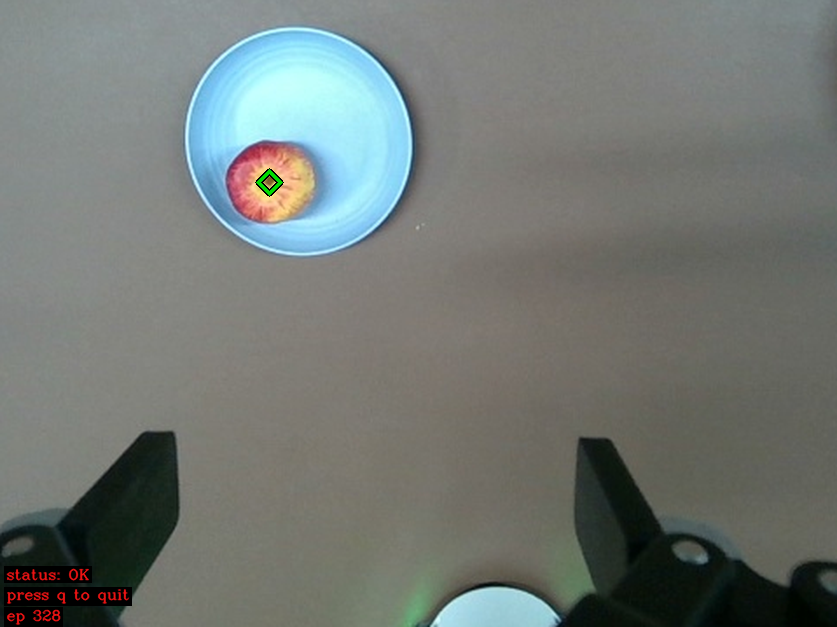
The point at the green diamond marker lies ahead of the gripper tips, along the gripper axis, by 40.5 cm.
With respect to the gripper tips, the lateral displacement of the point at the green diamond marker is 11.6 cm left.
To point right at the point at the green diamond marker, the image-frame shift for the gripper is up.
